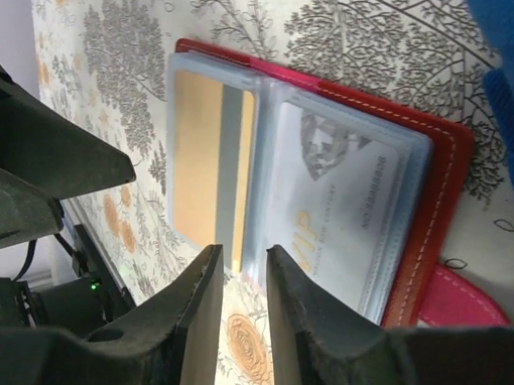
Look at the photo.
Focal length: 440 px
Tell me if the tool tip is pointed at the tan-yellow credit card at [214, 106] with no more than 3 centimetres of miss. Yep.
How far past the fingertips, in the pointing direction, is the tan-yellow credit card at [214, 106]? Roughly is fine. Don't use digits. Seven centimetres.
Is the small red folding card holder at [451, 136] less than 4.7 centimetres from the gripper's fingertips? Nope.
